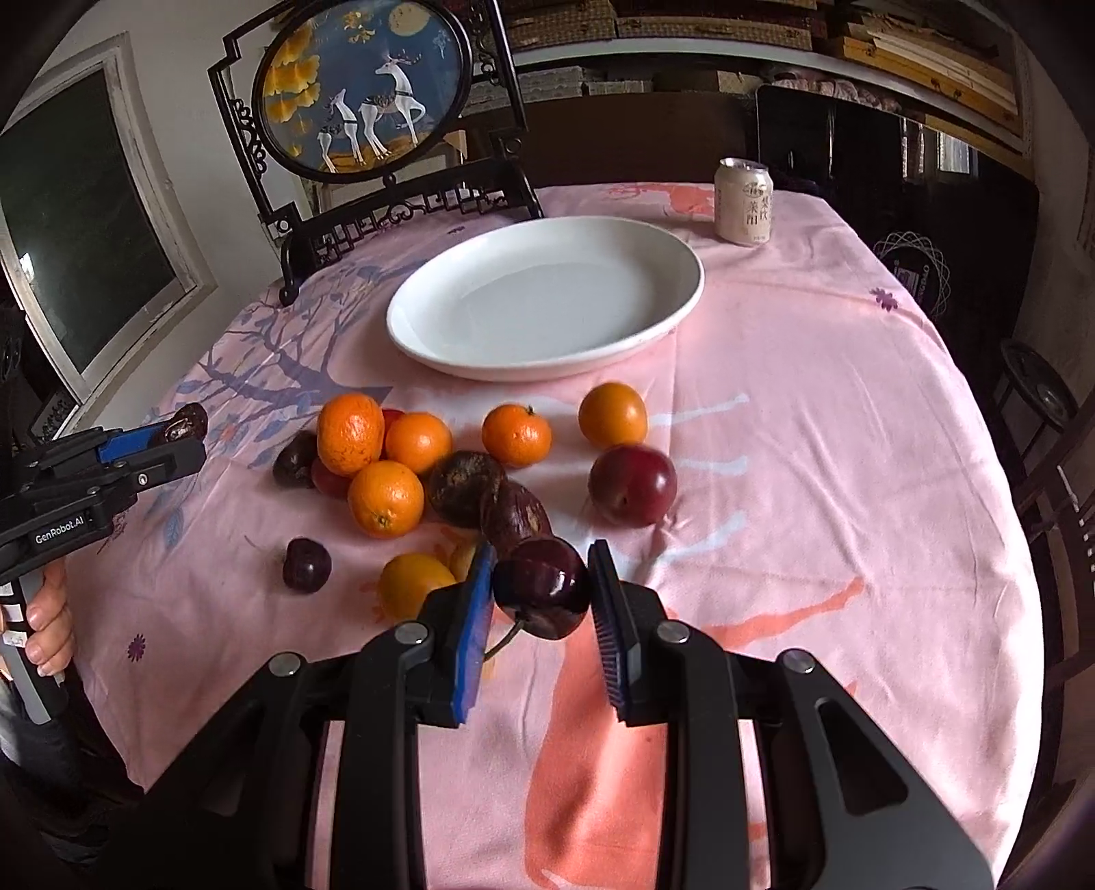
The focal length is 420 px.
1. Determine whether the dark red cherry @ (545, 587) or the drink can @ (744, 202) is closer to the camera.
dark red cherry
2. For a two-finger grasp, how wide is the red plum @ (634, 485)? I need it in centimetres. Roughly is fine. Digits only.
4
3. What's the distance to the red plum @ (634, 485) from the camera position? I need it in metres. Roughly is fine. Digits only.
0.18
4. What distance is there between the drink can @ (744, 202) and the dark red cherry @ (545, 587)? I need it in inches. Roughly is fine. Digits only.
17
